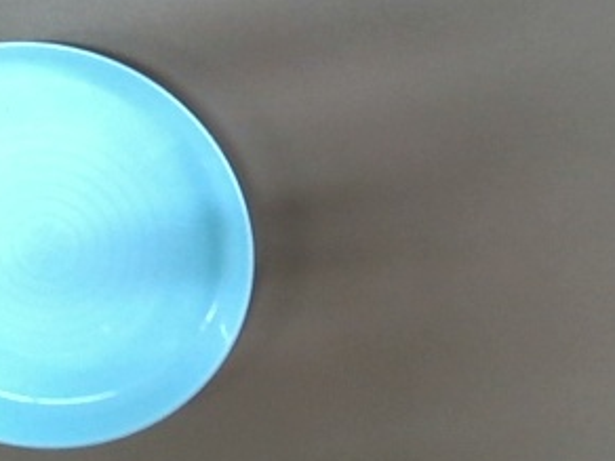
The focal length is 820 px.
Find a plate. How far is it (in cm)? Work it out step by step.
Location: (36, 241)
Edges: (36, 43), (36, 445)
Span in the image = 445 - 43 = 402 px
Actual span ≈ 18.6 cm
Depth = focal length · actual span / span in the image = 820 · 18.6 / 402 = 37.9 cm
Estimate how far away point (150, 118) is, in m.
0.348
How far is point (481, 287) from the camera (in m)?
0.379
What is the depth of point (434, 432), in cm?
40.1
